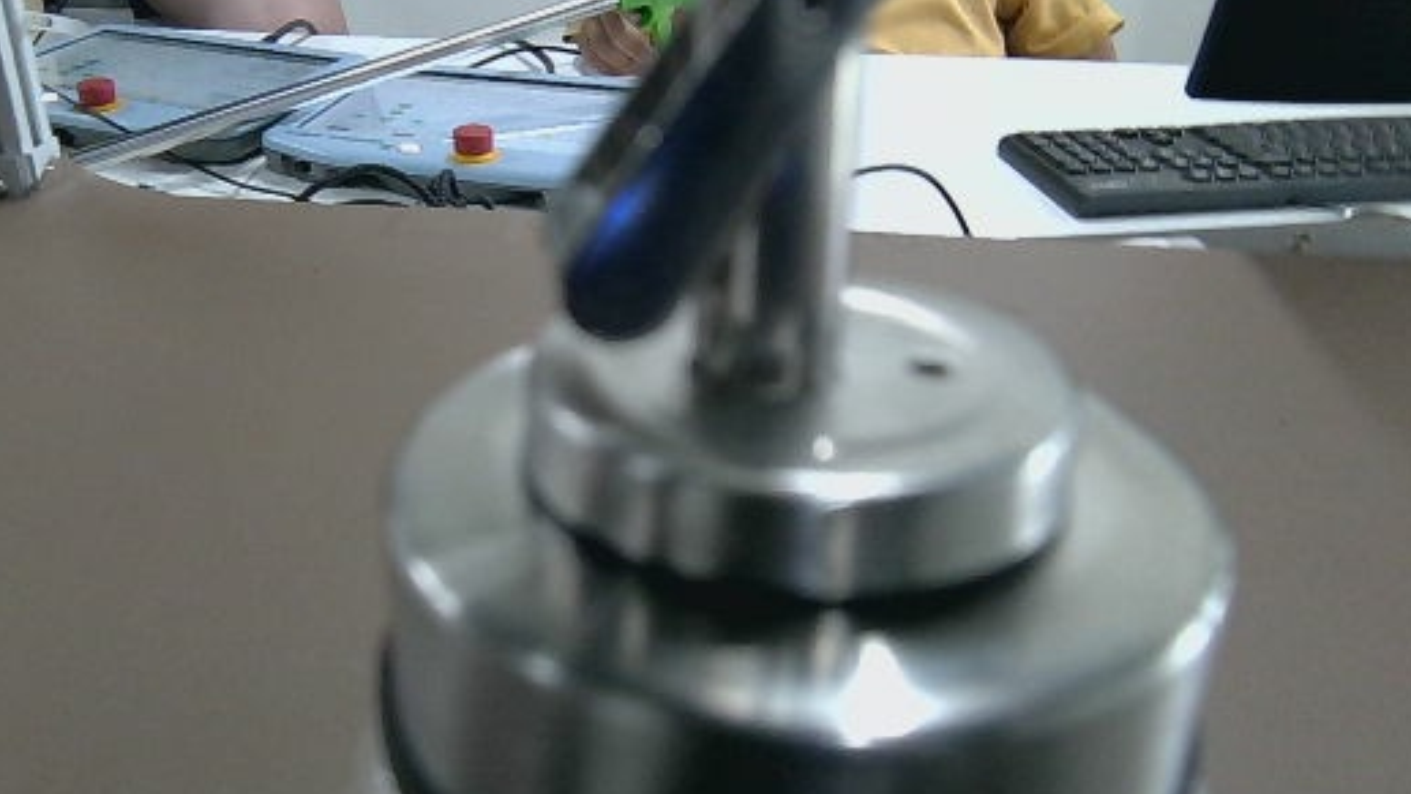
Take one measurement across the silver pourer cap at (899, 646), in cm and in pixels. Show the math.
Actual size ≈ 10.5 cm
Edge pixels: (391, 646), (1210, 646)
Size in the image = 1210 - 391 = 819 px
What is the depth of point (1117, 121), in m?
1.06
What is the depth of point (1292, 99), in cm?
67.3
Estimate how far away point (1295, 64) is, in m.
0.66
